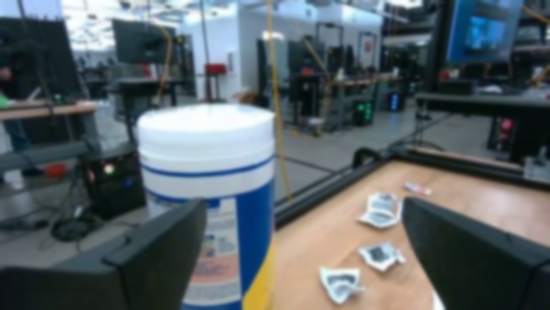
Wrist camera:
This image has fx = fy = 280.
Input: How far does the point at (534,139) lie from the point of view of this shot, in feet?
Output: Approximately 2.8 ft.
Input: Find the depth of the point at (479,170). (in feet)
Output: Approximately 2.1 ft.
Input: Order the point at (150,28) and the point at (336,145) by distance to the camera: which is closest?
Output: The point at (150,28).
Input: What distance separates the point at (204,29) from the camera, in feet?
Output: Approximately 17.9 ft.
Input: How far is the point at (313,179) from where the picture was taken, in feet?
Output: Approximately 8.9 ft.
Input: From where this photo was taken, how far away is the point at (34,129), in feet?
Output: Approximately 6.8 ft.
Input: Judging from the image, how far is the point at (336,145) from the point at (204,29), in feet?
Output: Approximately 11.9 ft.
